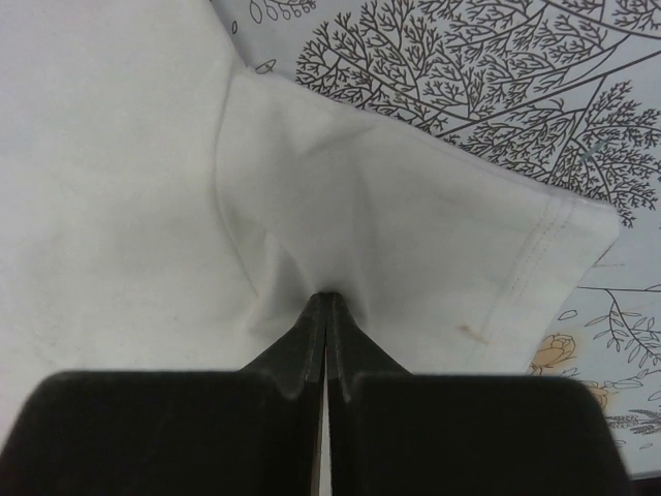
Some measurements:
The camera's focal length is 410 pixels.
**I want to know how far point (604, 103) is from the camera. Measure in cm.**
about 11.2 centimetres

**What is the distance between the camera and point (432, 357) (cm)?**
about 16.5 centimetres

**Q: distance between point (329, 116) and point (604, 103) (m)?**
about 0.077 metres

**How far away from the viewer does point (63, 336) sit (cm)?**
about 16.4 centimetres

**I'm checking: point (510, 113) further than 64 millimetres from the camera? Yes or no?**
yes

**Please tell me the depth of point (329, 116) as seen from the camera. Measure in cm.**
about 11.3 centimetres

